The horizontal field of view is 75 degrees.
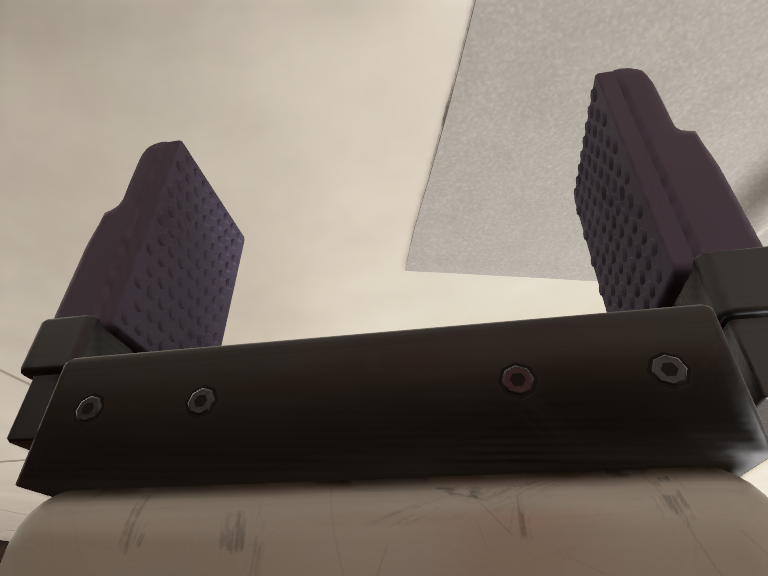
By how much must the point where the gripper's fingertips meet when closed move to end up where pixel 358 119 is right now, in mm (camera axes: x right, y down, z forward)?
(-13, -48, 103)

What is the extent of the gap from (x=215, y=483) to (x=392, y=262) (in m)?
0.26

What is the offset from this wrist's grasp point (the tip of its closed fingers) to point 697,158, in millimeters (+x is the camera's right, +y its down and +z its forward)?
(53, 8, -42)

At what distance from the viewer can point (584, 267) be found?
32.8cm

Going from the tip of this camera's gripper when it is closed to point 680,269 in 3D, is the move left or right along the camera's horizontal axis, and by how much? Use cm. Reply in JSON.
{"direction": "right", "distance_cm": 4.4}

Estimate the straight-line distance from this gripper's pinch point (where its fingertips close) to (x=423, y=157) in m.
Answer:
0.13

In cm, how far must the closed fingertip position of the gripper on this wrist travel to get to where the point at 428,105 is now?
11.1

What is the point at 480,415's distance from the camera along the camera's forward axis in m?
0.06

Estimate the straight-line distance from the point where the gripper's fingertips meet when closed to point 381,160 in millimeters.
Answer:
128

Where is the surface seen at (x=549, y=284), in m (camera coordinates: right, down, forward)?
(0.116, -0.002, 0.347)

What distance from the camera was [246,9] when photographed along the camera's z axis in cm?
18.9

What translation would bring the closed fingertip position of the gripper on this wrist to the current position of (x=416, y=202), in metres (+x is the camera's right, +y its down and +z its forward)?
(0.017, -0.017, 0.149)

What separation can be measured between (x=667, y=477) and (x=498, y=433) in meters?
0.02

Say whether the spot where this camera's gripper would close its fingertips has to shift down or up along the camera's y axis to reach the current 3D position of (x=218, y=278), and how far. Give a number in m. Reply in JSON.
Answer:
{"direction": "down", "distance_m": 0.028}

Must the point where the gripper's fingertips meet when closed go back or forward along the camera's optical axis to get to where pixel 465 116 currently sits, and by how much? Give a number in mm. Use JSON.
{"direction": "forward", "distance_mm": 99}

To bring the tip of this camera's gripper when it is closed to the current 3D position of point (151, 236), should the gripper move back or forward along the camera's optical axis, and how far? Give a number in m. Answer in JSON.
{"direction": "back", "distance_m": 0.023}

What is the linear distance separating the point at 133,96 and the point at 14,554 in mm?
208

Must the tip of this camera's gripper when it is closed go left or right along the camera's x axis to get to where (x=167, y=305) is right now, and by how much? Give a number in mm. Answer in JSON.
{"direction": "left", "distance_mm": 48}

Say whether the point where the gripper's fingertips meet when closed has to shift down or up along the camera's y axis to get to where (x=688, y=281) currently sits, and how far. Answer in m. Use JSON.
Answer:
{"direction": "down", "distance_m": 0.029}

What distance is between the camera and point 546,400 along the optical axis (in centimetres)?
6.1
